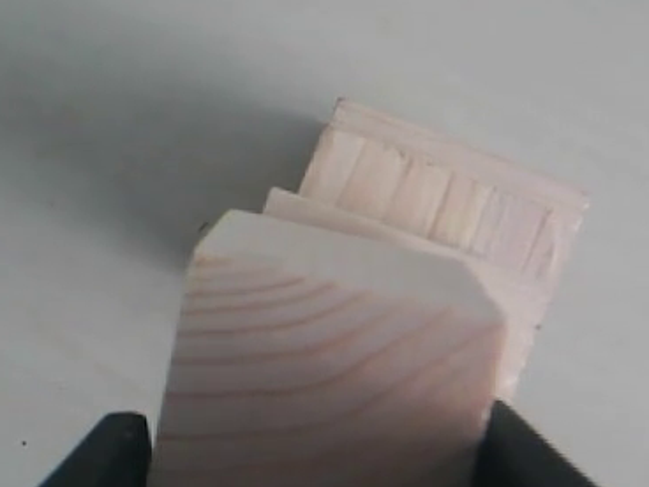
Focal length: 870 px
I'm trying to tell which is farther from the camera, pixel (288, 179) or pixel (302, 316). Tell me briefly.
Pixel (288, 179), by depth.
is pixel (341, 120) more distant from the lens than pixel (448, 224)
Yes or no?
Yes.
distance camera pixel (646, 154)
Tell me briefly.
Looks like 33.4 cm.
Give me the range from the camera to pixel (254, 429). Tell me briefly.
I'd say 10.4 cm.
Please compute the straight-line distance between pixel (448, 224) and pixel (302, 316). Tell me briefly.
9.9 cm
